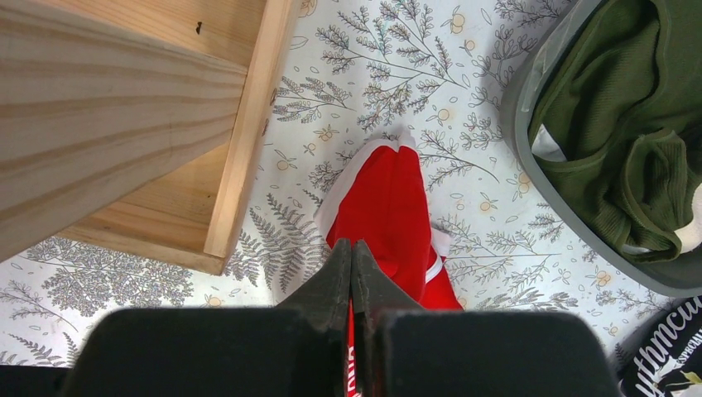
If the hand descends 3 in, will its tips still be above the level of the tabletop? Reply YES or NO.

YES

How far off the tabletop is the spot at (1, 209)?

8.8 in

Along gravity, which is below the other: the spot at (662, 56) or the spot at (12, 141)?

the spot at (662, 56)

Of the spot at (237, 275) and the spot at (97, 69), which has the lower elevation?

the spot at (237, 275)

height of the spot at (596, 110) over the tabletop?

1.0 in

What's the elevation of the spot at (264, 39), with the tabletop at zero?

2.1 in

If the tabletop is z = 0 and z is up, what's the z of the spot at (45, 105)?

8.5 in

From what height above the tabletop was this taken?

11.3 in

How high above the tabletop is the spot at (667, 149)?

1.9 in

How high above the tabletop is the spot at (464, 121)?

0.0 in

